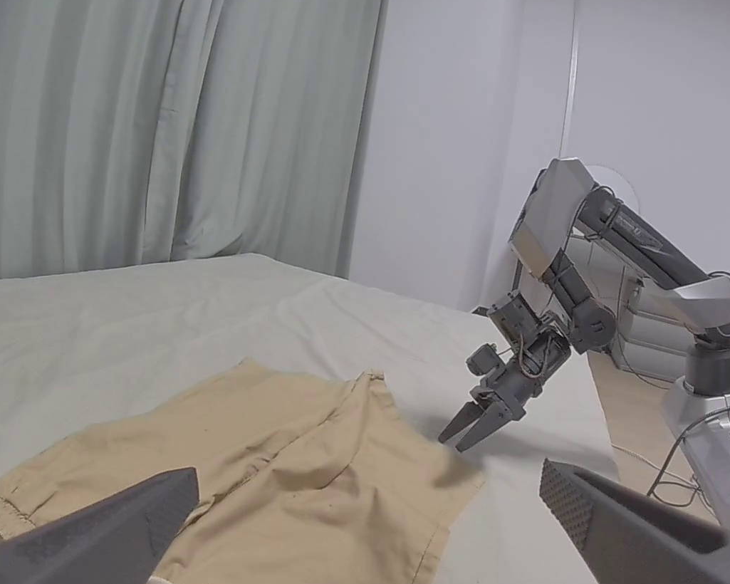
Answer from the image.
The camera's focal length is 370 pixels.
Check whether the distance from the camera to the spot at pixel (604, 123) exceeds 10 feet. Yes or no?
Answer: No.
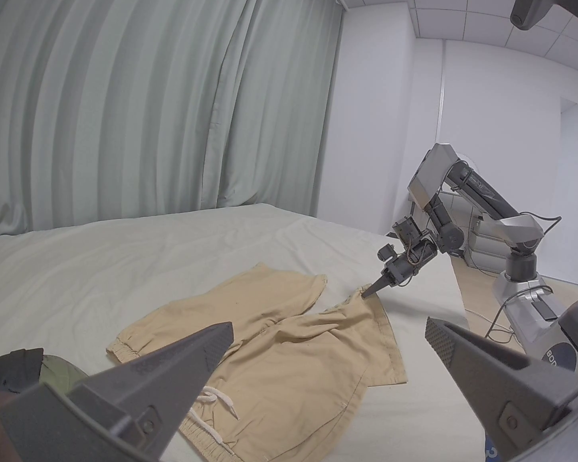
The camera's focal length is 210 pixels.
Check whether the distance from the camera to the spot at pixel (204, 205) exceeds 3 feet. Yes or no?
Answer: Yes.
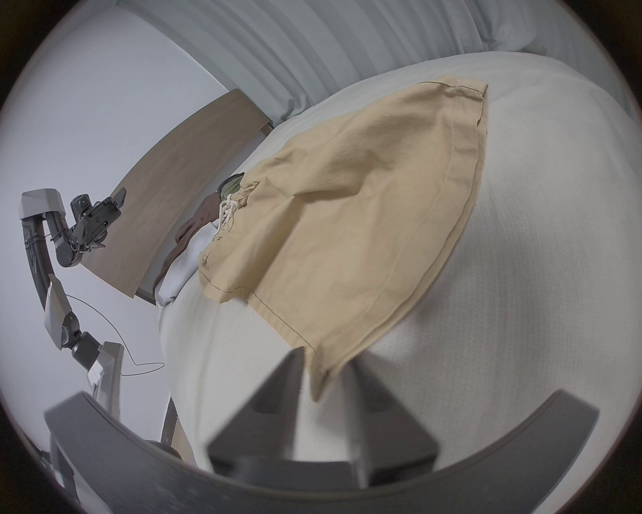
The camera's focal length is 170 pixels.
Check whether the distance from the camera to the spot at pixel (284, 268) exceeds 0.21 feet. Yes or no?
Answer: Yes.
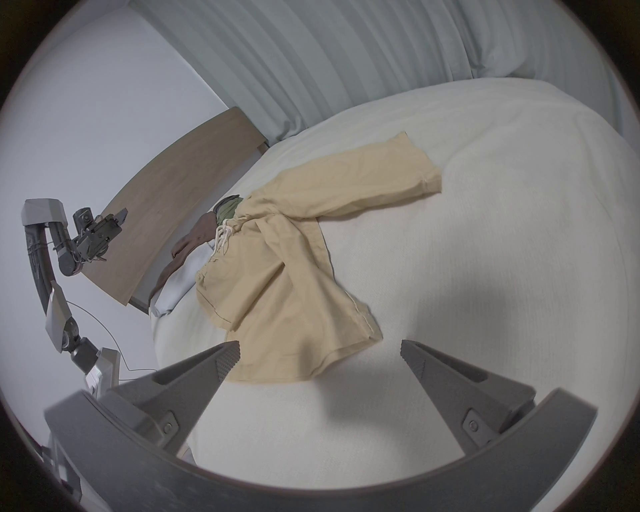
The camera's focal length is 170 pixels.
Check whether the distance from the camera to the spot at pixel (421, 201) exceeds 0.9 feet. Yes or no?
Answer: No.
